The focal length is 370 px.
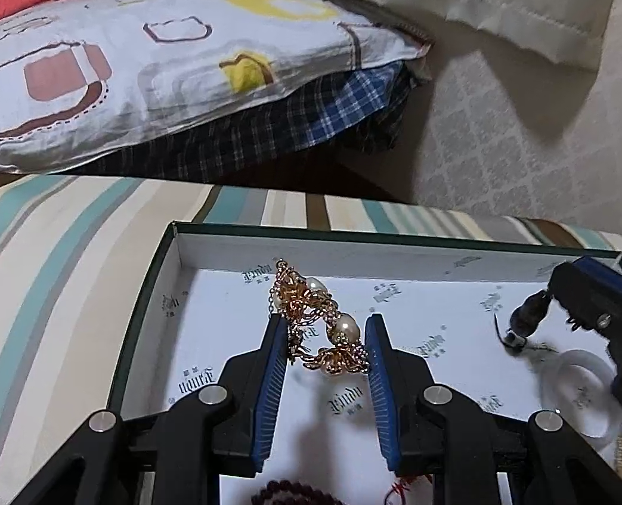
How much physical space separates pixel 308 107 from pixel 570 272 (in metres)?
0.565

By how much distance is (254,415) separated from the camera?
73mm

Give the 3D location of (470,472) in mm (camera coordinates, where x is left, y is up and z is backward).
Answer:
(-27, -39, -51)

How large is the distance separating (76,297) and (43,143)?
262 mm

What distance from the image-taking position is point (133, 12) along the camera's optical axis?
55.9 cm

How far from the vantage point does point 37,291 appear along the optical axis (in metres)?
0.179

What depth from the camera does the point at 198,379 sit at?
0.535 feet

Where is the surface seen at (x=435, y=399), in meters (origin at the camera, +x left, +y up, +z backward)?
(-0.027, -0.033, -0.073)

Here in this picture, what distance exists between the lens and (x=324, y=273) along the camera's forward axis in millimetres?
215

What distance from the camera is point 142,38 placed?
1.519 ft

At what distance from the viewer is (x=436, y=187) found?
895 mm

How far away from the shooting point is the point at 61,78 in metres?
0.370

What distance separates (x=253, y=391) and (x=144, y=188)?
26.1cm

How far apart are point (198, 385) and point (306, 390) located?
5.1 cm

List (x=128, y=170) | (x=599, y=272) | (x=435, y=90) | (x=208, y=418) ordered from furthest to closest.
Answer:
1. (x=435, y=90)
2. (x=128, y=170)
3. (x=599, y=272)
4. (x=208, y=418)

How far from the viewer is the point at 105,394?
14.8 centimetres

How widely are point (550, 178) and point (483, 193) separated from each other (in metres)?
0.179

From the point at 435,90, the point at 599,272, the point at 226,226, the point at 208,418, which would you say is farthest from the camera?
the point at 435,90

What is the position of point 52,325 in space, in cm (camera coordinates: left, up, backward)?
(14.6, -4.3, -16.7)

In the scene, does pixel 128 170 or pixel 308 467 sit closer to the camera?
pixel 308 467

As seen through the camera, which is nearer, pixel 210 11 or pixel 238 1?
pixel 210 11

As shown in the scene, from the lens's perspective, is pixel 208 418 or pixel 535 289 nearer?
pixel 208 418

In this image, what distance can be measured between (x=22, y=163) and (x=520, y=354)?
0.486m
